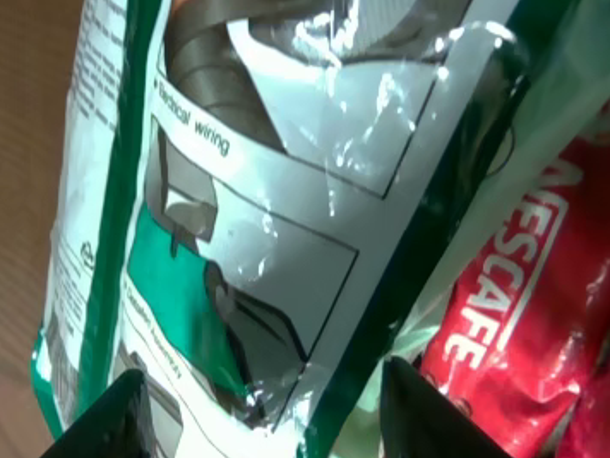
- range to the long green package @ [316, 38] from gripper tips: 6.2 cm
